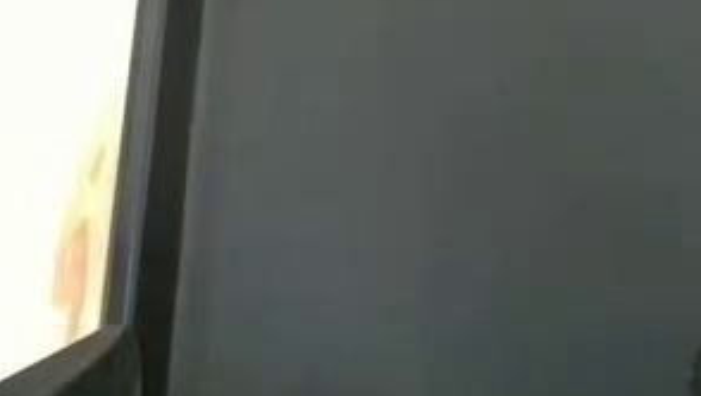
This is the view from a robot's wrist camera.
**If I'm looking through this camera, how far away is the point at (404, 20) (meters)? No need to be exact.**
0.34

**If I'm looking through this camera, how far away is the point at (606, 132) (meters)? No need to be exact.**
0.35

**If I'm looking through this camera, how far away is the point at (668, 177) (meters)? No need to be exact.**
0.35

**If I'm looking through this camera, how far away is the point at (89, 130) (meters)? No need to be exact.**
0.30

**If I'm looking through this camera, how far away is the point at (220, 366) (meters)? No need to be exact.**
0.28

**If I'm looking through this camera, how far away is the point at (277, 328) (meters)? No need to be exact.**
0.29

